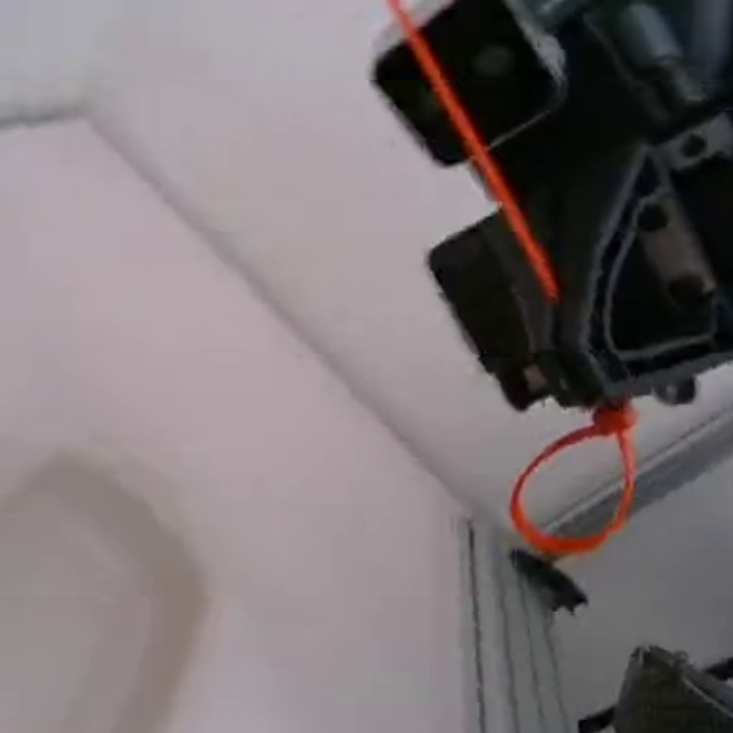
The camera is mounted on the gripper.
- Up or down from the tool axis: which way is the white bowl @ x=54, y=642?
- Down.
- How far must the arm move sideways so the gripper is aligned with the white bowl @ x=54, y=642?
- Left by 107mm.
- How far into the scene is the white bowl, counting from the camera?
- Approx. 386mm.
